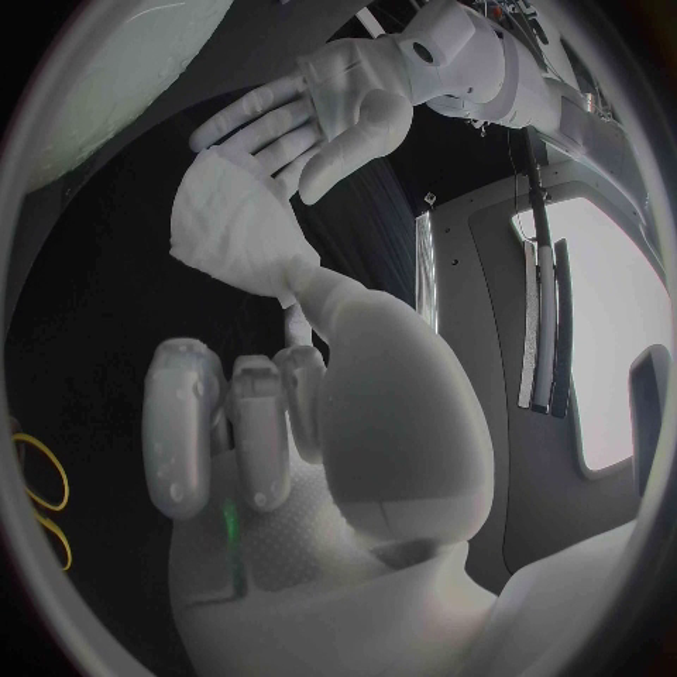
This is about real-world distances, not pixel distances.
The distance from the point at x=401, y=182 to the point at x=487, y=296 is 1.79 meters.
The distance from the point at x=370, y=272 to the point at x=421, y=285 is 1.03 meters.
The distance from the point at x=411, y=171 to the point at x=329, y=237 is 2.14 meters.
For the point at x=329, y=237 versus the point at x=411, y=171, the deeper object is the point at x=411, y=171.
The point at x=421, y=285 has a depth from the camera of 1.96 meters.
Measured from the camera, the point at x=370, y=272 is 1.23 meters away.
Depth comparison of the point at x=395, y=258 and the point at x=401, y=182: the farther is the point at x=401, y=182.
